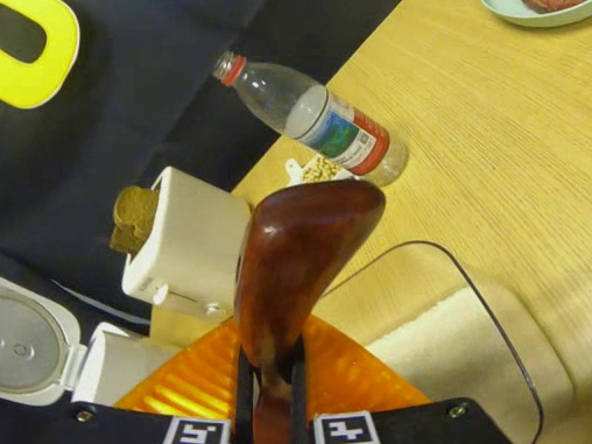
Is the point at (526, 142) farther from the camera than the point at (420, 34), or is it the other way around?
point at (420, 34)
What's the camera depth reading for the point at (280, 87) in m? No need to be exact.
0.30
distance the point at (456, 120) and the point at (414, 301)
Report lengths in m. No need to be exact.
0.21
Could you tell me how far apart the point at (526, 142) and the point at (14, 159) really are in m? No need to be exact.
0.94
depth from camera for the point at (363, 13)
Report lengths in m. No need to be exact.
0.57
